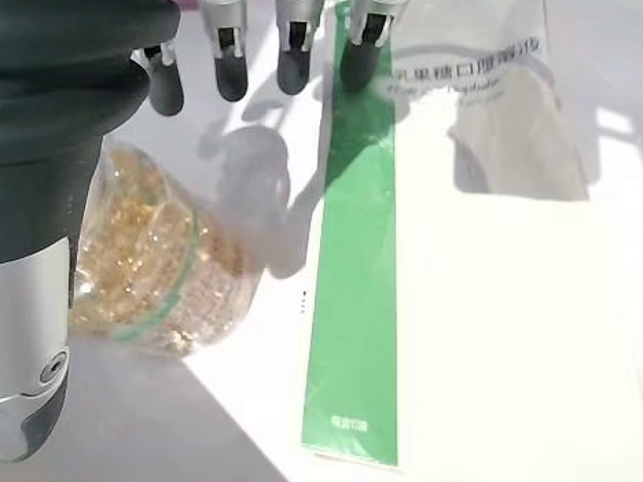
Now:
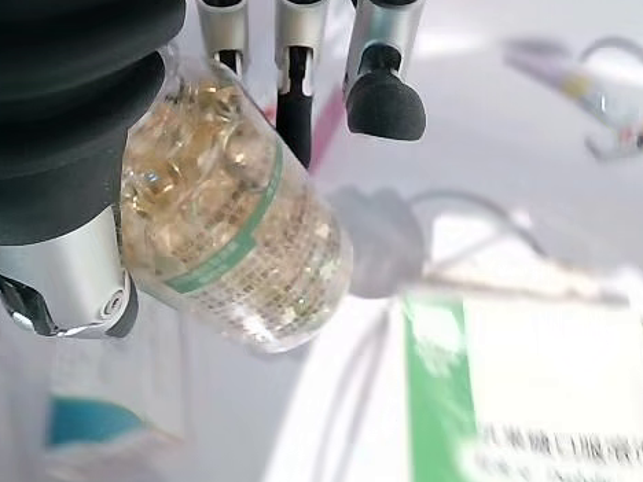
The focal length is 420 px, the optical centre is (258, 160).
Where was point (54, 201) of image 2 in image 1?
on the gripper
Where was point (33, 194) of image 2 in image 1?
on the gripper
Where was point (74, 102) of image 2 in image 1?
on the gripper
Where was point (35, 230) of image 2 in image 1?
on the gripper
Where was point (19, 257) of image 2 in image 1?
on the gripper
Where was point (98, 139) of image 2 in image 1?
on the gripper
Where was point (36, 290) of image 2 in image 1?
on the gripper
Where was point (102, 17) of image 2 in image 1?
on the gripper
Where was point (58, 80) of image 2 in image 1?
on the gripper
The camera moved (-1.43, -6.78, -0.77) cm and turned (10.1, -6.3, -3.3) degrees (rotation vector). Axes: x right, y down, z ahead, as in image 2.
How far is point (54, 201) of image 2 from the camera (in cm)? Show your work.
Same point in image 1: it moves with the camera, so can't triangulate
Depth by eye: about 6.7 cm
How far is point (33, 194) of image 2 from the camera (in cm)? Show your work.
Same point in image 1: it moves with the camera, so can't triangulate
Depth by eye: about 6.5 cm
